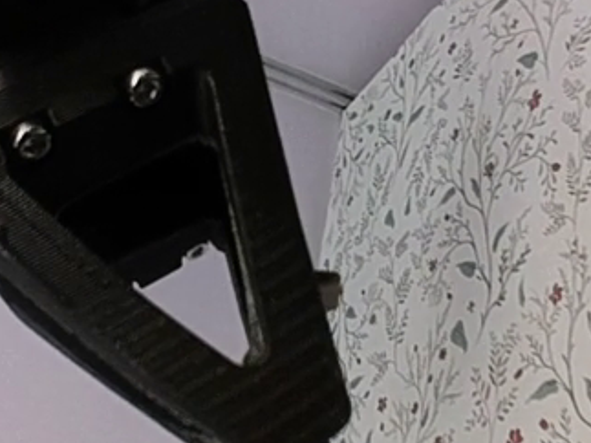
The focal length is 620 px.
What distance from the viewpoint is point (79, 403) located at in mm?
708

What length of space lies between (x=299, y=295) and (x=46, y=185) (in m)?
0.048

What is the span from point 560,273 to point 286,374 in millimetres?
368

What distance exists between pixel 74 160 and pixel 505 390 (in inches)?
15.57

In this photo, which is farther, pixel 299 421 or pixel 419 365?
pixel 419 365

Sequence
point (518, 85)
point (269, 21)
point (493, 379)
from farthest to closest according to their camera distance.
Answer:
point (269, 21) > point (518, 85) > point (493, 379)

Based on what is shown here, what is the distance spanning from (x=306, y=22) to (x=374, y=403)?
22.54 inches

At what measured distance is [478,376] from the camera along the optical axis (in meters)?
0.462

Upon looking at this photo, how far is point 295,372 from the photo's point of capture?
95mm

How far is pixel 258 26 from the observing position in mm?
930

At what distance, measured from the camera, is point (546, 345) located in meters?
0.403

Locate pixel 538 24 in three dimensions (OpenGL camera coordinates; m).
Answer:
(0.225, 0.176, -0.524)

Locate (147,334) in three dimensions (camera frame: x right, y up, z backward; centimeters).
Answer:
(-2.2, -1.7, -9.2)

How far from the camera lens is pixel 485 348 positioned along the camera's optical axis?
467 mm

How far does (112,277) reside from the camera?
94mm

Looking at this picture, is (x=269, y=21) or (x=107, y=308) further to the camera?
(x=269, y=21)

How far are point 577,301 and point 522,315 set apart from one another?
56 millimetres

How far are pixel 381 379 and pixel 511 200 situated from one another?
0.733ft

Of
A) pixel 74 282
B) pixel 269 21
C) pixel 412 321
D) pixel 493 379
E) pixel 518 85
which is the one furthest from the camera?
pixel 269 21

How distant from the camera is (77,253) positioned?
0.094m

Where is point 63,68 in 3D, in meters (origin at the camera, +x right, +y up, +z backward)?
(-0.040, 0.026, -0.101)

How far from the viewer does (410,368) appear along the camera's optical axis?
56.1cm

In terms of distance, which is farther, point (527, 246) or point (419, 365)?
point (419, 365)
